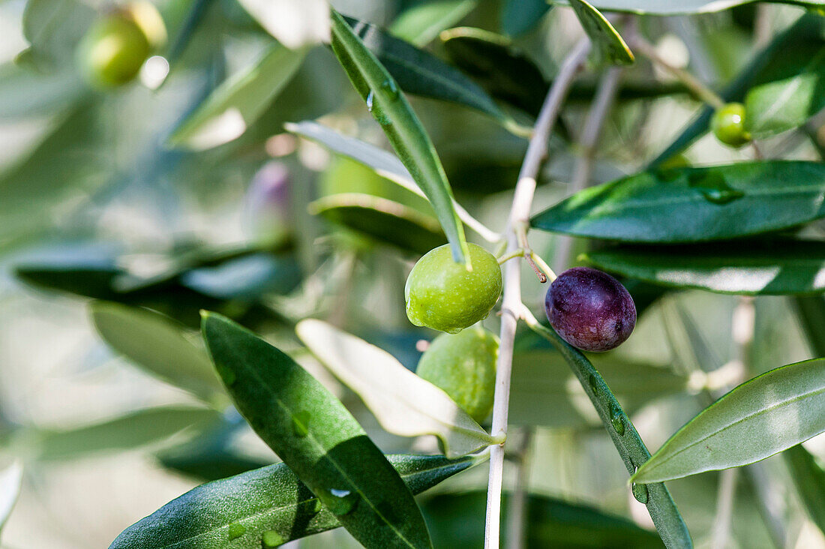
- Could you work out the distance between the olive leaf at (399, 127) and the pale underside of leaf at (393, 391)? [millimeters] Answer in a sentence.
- The distance separating the olive leaf at (399, 127) and the pale underside of leaf at (393, 391) is roughly 49mm.
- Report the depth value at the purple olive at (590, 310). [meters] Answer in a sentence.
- The purple olive at (590, 310) appears at a camera distance of 0.203m.
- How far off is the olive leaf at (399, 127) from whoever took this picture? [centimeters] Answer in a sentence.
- The distance from the camera to the olive leaf at (399, 127) is 19.1cm.
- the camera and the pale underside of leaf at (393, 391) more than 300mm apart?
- No.
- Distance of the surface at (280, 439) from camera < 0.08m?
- No.
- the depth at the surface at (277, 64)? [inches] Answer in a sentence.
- The surface at (277, 64) appears at a camera distance of 11.8in.
